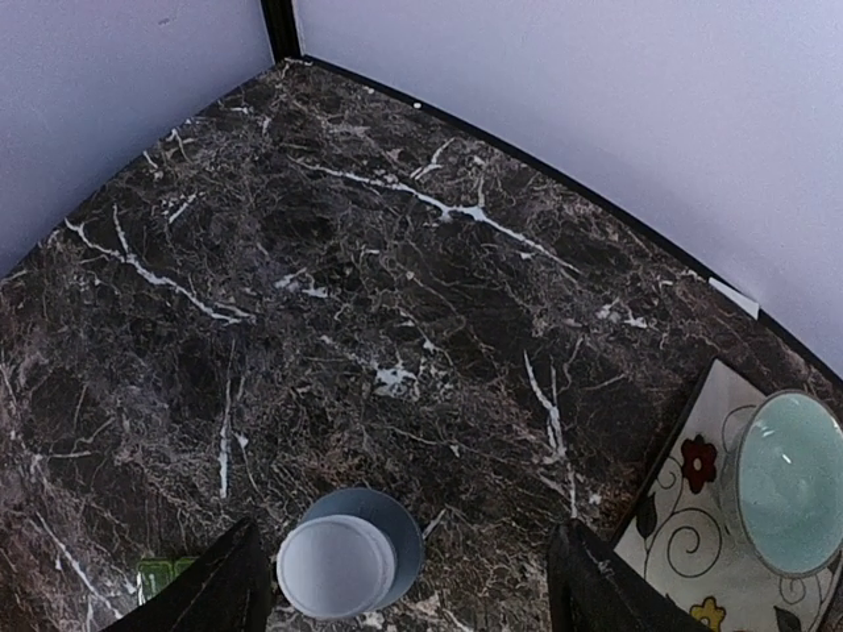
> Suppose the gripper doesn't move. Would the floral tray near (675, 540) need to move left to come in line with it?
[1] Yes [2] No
[1]
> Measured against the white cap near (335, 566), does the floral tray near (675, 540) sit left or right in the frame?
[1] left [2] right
[2]
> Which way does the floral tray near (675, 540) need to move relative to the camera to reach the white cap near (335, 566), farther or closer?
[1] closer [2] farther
[1]
